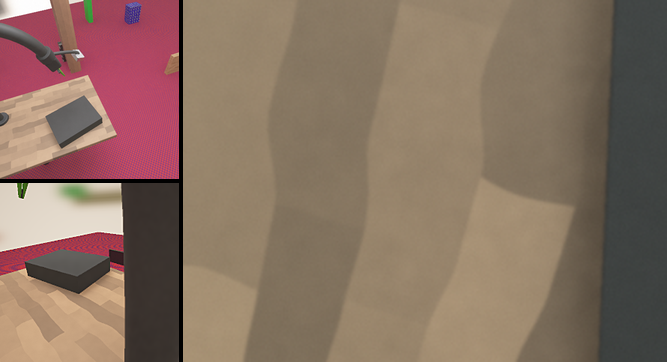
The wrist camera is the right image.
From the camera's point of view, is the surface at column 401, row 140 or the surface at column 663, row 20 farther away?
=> The surface at column 401, row 140 sits farther back.
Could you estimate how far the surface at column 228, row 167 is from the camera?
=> Looks like 16.4 inches.
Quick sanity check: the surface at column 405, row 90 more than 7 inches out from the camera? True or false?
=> True
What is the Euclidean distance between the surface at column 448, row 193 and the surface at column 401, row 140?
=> Around 1.0 inches, point to point.
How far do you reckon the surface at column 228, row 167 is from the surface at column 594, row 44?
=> My estimate is 5.9 inches.
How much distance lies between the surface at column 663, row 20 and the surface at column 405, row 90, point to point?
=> Just about 4.6 inches.
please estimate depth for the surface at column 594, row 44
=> Close to 14.3 inches.
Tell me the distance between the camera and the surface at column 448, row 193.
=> It's about 15.8 inches away.
